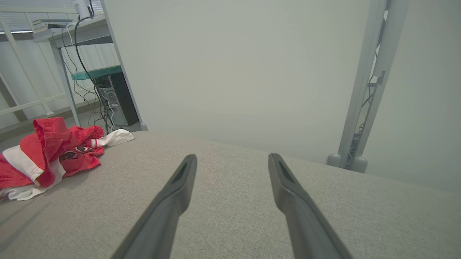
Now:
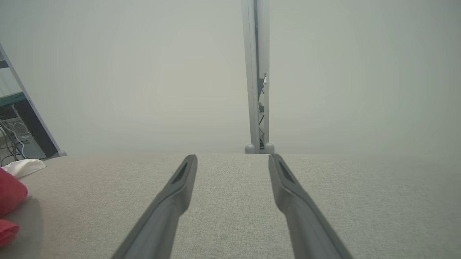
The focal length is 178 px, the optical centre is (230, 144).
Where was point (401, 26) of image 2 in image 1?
out of view
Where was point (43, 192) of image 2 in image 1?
[133, 167]
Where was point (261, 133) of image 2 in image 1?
[354, 143]
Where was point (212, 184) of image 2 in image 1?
[320, 209]
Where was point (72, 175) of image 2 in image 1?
[158, 155]
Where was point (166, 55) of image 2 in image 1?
[261, 40]
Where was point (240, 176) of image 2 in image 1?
[357, 207]
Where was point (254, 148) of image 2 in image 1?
[341, 158]
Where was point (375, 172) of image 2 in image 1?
out of view
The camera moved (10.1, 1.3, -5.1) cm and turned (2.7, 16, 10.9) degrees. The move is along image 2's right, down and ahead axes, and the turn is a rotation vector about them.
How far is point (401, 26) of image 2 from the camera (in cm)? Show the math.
Same point in image 1: out of view, so can't triangulate
Estimated depth ≈ 45.5 cm
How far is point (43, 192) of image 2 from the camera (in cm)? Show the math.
Same point in image 1: (133, 167)
Lens distortion: too large to triangulate
Estimated depth ≈ 35.1 cm
